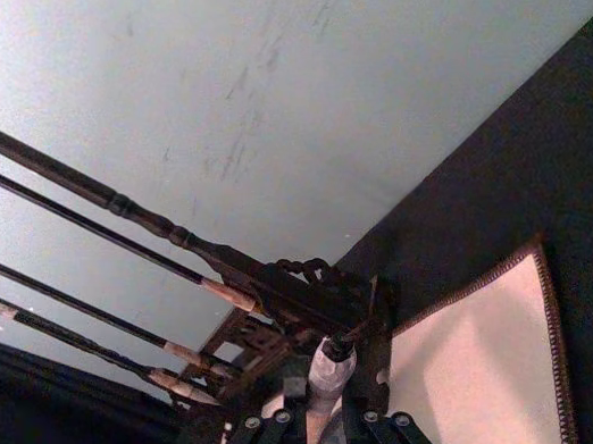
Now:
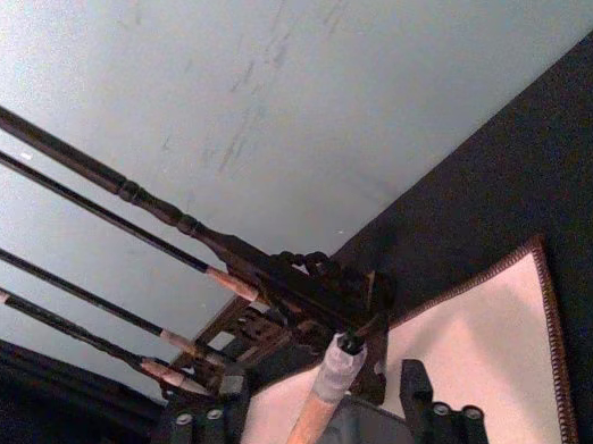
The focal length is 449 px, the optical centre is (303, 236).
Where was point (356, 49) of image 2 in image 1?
[348, 49]
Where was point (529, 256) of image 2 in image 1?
[530, 257]
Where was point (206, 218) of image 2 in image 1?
[208, 226]
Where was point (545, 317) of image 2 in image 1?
[547, 322]
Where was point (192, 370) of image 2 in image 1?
[203, 380]
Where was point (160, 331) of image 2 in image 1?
[164, 342]
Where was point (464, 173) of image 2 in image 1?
[466, 171]
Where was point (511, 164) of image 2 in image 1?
[513, 160]
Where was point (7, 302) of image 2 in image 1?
[16, 318]
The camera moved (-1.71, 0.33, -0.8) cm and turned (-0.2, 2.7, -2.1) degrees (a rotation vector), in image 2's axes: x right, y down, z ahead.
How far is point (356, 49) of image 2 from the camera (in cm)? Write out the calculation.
In image 1: (348, 49)
Lens distortion: small
With the camera's turn undone = (348, 49) rotated by (0.2, -2.7, 2.1) degrees = (334, 49)
Shift in x = 334 - 356 = -22 px
Pixels from centre = 334 - 303 = 31 px
Depth = (focal length * move right - pixels from centre * move ahead) / shift = (449 * (-1.71) - 31 * (-0.8)) / (-22) = (-767.79 - (-24.8)) / (-22) = -742.99 / (-22) = 33.8 cm
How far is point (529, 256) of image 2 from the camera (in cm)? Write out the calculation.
In image 1: (530, 257)
Lens distortion: small
With the camera's turn undone = (530, 257) rotated by (0.2, -2.7, 2.1) degrees = (503, 263)
Shift in x = 503 - 529 = -26 px
Pixels from centre = 503 - 303 = 200 px
Depth = (focal length * move right - pixels from centre * move ahead) / shift = (449 * (-1.71) - 200 * (-0.8)) / (-26) = (-767.79 - (-160)) / (-26) = -607.79 / (-26) = 23.4 cm
